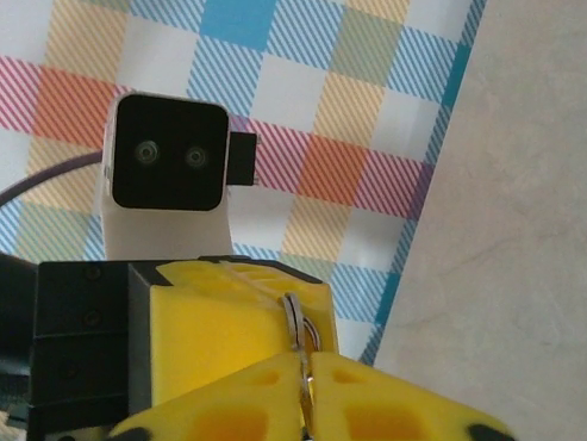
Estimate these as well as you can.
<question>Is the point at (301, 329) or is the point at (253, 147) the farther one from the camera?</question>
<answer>The point at (253, 147)</answer>
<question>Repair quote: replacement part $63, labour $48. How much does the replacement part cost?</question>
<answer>$63</answer>
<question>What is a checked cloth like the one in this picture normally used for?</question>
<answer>A cloth like that is normally used to cover and protect a table.</answer>
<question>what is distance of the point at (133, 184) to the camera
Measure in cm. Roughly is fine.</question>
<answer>About 17 centimeters</answer>
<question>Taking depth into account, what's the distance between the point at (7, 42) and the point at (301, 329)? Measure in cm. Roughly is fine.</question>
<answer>About 62 centimeters</answer>
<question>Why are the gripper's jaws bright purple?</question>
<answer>They aren't purple; they're yellow.</answer>
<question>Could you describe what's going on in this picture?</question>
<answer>A black and yellow gripper is reaching in from the bottom of the view, with a shiny metal item at its jaws. Behind it, a pale device with a black face and two round lenses rests on a colourful checked cloth. A plain beige surface fills the right side.</answer>
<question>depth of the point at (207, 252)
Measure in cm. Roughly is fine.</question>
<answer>About 19 centimeters</answer>
